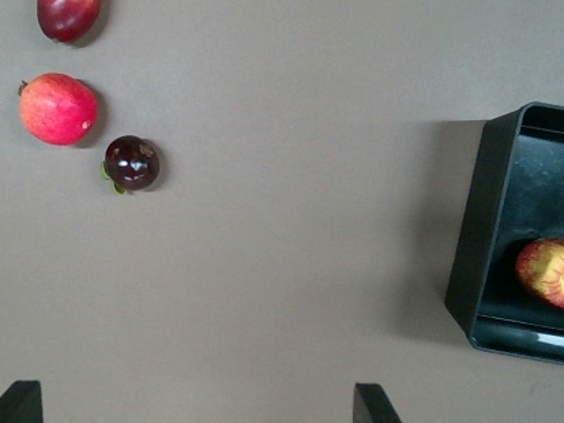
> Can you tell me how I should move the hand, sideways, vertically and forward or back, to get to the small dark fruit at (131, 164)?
9.6 centimetres to the left, 7.6 centimetres up, 40.8 centimetres forward.
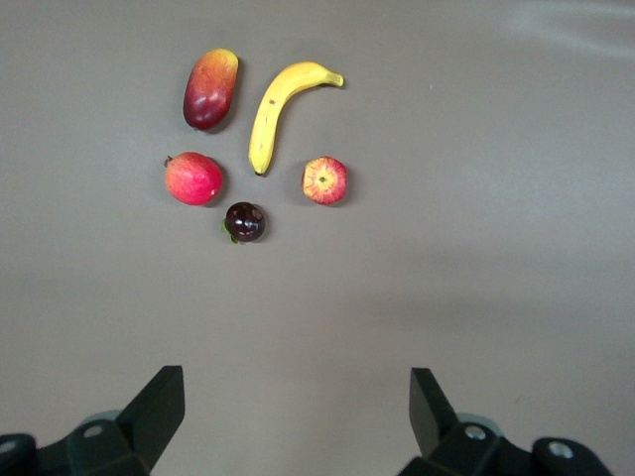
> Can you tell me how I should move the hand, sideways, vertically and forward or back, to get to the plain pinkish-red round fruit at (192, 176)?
17.1 centimetres to the left, 12.2 centimetres up, 39.1 centimetres forward.
